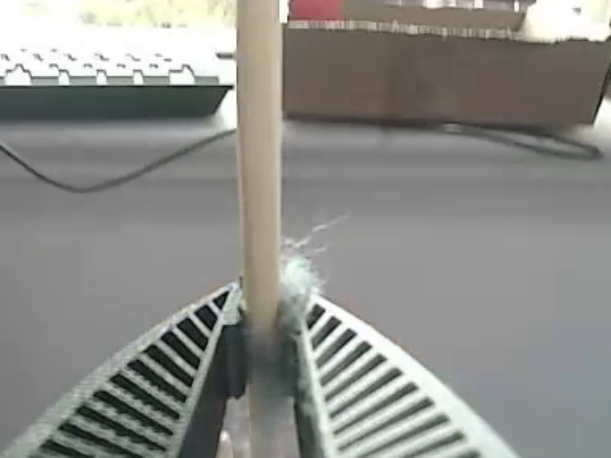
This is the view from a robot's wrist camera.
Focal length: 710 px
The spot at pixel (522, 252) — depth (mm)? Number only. 490
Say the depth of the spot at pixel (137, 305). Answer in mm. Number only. 455
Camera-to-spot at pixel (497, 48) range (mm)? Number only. 432
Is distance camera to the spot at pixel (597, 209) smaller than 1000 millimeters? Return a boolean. True
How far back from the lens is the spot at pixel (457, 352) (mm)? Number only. 511
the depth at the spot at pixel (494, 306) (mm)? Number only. 502
